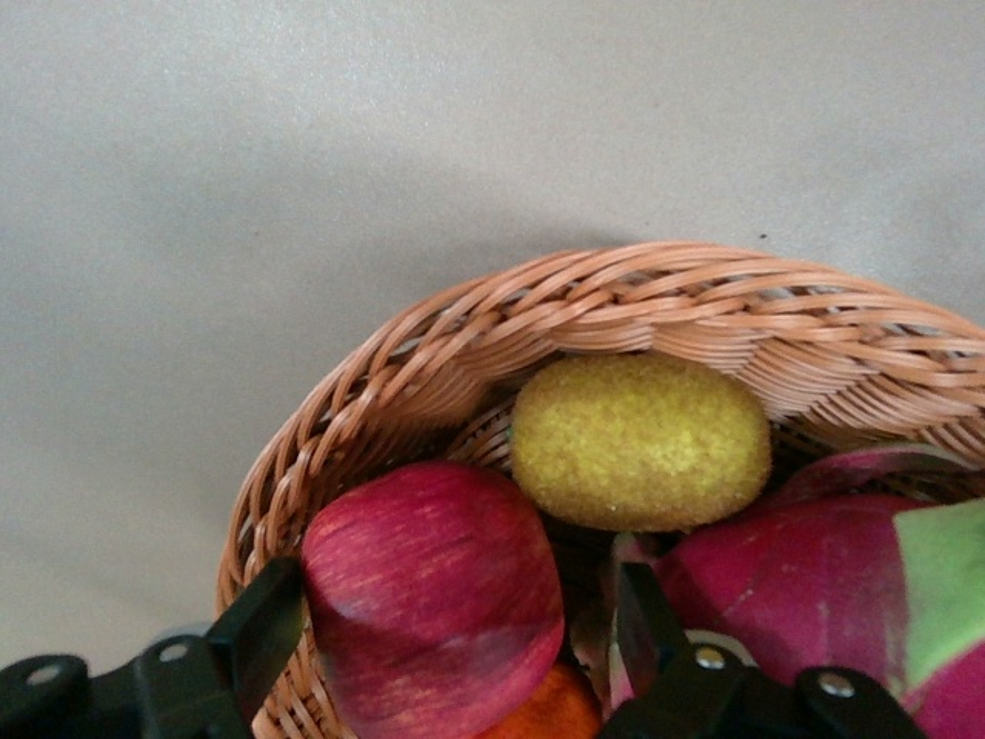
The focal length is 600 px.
**Fingertips to the red apple at (433, 595): how far? [cm]**
~3.2 centimeters

**how far is the brown wicker basket at (648, 293) off the gripper centerline, left or right? [cm]**
4.5 centimeters right

**From the jaws, how far left or right is the yellow-brown oval fruit at (642, 442)? [cm]**
4.4 centimeters right

**Identify whether the end effector should move up or down in the wrist image to point at the yellow-brown oval fruit at (642, 442).**
up

**For this frame, decide whether the end effector is aligned with the orange fruit at (540, 715) to within 2 centimeters. (Y/N)**
N

**State the up/down offset of the brown wicker basket at (648, 293) from the gripper's pointing line in the tool frame. [cm]**
8.3 centimeters up

